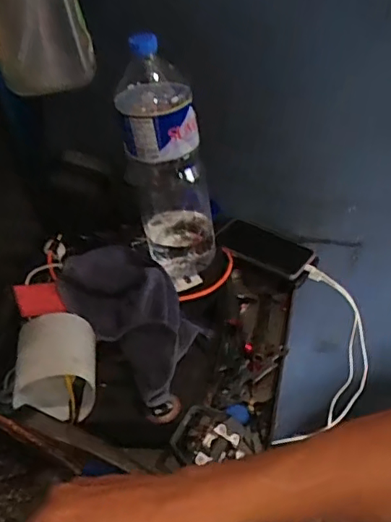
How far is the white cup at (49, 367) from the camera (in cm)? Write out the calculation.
Edges: (62, 312), (62, 422)
Actual span ≈ 12.0 cm
Span in pixels = 422 − 312 = 110 px
Focal length ≈ 560 px
Depth = focal length × actual span / span in pixels = 560 × 12.0 / 110 = 61.1 cm
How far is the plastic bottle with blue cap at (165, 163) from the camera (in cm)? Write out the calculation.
Edges: (142, 33), (186, 290)
Actual span ≈ 32.9 cm
Span in pixels = √((186 − 142)² + (290 − 33)²) = 261 px
Depth = focal length × actual span / span in pixels = 560 × 32.9 / 261 = 70.6 cm
